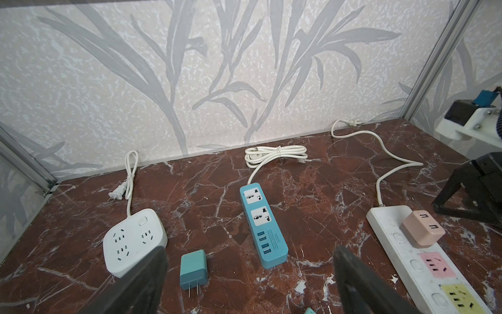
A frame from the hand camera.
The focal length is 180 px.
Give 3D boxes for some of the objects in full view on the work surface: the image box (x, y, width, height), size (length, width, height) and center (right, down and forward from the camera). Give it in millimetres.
teal power adapter: [180, 249, 28, 46]; [47, 43, 28]; [-96, 183, 306] mm

